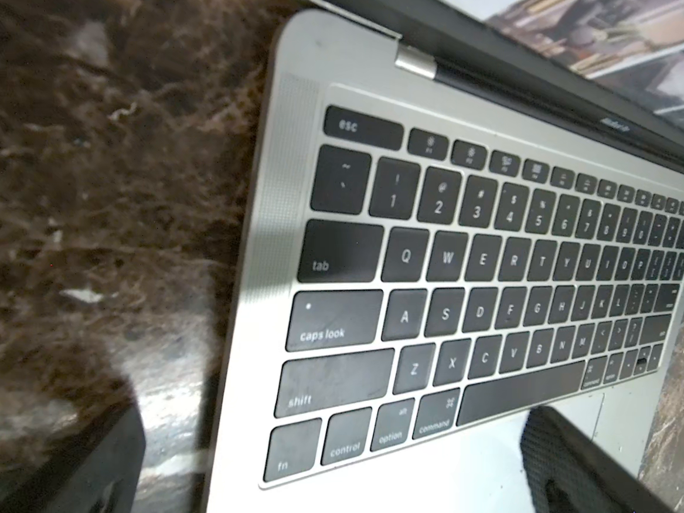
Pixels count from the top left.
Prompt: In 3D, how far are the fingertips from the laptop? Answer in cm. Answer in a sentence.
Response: Measured at the fingertips, my distance to the laptop is 11.1 cm.

